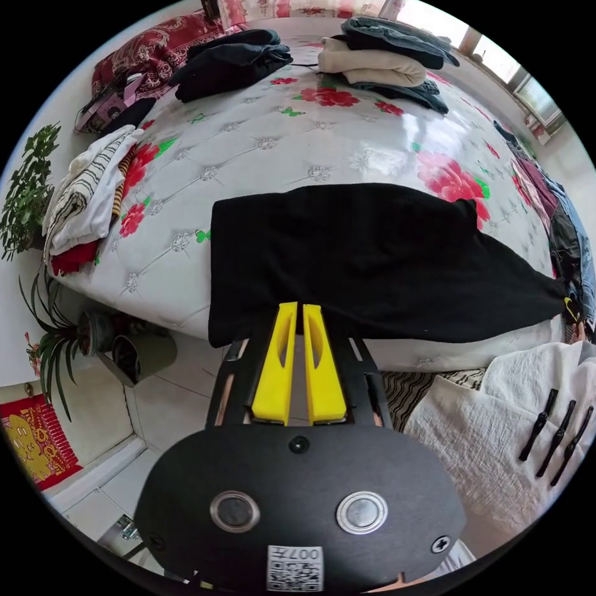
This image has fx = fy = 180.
Can you see the black long pants?
yes
